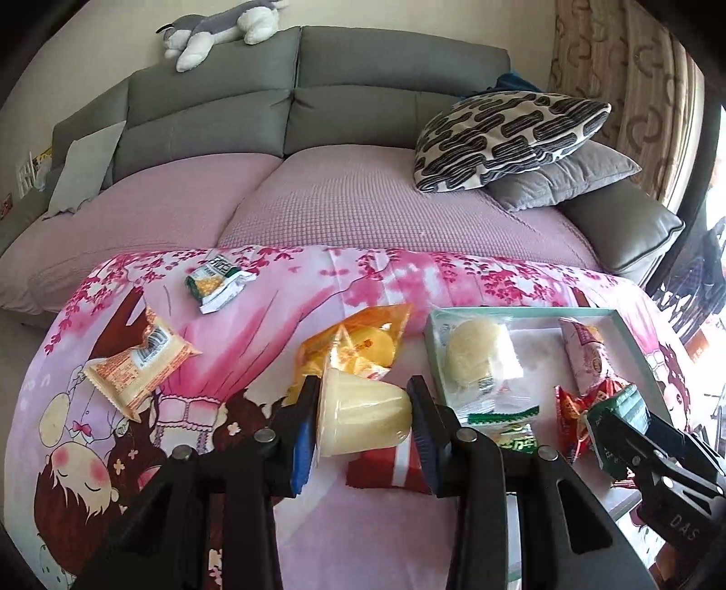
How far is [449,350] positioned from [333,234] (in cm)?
24.4

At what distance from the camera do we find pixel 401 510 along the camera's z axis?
0.153 m

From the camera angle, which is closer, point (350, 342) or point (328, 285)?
point (350, 342)

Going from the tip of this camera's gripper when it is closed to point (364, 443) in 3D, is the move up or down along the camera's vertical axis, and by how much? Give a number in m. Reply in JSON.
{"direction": "down", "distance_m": 0.020}

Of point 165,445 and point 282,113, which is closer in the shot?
point 165,445

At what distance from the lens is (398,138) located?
2.376 feet

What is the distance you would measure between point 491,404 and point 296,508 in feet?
0.546

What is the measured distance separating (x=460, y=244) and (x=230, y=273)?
0.306 metres

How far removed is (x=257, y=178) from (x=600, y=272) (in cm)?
81.3

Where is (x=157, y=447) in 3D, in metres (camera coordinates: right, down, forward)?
(-0.165, 0.109, 0.160)

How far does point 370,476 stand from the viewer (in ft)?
0.522

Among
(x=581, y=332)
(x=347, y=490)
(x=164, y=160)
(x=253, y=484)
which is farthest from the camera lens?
(x=164, y=160)

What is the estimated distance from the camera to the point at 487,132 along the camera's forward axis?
1.263 feet

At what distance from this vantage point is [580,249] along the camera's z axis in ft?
1.375

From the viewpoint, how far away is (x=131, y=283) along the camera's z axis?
0.892ft

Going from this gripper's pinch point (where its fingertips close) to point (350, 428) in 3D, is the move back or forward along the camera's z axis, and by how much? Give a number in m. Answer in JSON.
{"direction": "back", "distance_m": 0.027}

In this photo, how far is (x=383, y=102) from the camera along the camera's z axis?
2.219 feet

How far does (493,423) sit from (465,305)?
14.0 centimetres

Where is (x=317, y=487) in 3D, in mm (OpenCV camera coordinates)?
(-30, 120, 163)

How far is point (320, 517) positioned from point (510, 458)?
14.2 centimetres

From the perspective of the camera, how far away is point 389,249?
0.352m

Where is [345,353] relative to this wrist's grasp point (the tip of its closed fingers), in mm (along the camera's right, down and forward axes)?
(-11, -7, 56)

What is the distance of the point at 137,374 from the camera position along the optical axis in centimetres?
15.9

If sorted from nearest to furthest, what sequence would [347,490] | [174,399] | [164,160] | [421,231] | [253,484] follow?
1. [253,484]
2. [347,490]
3. [174,399]
4. [421,231]
5. [164,160]

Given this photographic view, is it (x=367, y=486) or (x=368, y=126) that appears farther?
(x=368, y=126)

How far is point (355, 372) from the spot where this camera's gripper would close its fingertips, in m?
0.056

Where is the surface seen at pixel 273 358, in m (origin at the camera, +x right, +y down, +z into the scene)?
(-0.077, 0.040, 0.232)
